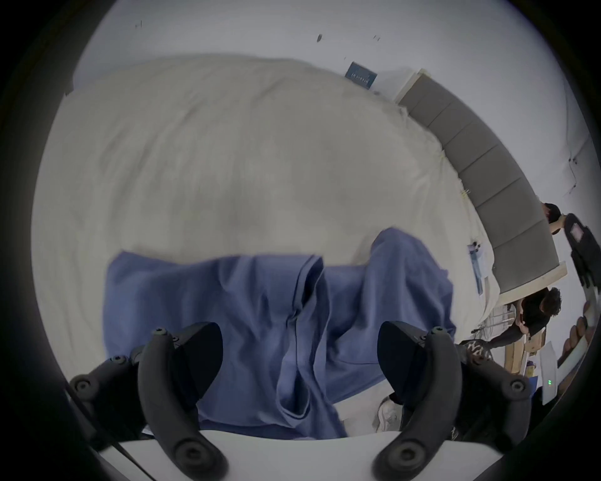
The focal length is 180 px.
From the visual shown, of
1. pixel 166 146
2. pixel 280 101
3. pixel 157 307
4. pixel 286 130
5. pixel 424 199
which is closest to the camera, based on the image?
pixel 157 307

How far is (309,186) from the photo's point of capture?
0.231m

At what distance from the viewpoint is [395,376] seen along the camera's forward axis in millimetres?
63

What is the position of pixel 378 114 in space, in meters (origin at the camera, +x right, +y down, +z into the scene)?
(0.267, -0.437, 0.471)

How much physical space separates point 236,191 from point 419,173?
44.0 cm

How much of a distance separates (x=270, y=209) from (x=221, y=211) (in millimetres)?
55

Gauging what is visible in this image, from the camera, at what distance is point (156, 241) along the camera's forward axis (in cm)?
14.0

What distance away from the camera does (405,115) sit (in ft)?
1.984

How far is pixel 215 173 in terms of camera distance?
18.9 cm

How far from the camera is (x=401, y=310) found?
0.173m

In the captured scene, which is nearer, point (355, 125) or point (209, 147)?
point (209, 147)

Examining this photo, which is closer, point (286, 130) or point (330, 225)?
point (330, 225)

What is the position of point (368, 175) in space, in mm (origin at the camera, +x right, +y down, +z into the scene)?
(122, -117, 289)

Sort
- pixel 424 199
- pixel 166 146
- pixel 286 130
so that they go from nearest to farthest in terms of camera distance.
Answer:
pixel 166 146
pixel 286 130
pixel 424 199

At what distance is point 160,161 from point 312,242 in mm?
224

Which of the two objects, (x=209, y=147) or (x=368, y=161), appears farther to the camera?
(x=368, y=161)

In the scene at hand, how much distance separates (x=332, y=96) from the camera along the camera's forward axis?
400 millimetres

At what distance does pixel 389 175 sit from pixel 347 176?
12.2 centimetres

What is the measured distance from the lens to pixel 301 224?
0.678 feet

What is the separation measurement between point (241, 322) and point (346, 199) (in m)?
0.207

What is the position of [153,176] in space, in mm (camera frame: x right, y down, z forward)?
(-179, -78, 157)

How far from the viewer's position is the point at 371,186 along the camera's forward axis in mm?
280

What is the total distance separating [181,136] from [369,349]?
1.180 ft
